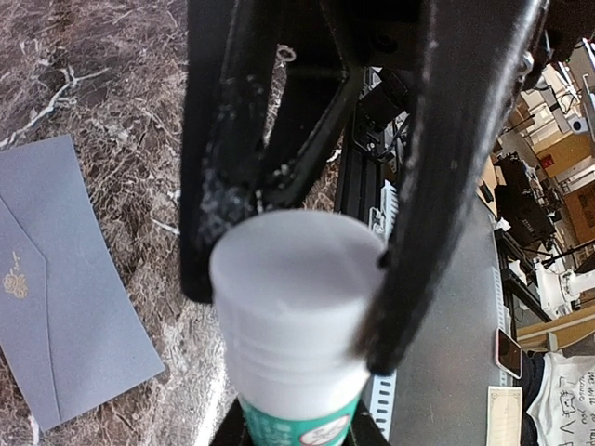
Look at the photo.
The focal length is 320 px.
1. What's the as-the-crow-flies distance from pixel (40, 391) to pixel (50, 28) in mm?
378
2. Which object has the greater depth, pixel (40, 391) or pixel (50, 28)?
pixel (50, 28)
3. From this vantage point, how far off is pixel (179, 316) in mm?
237
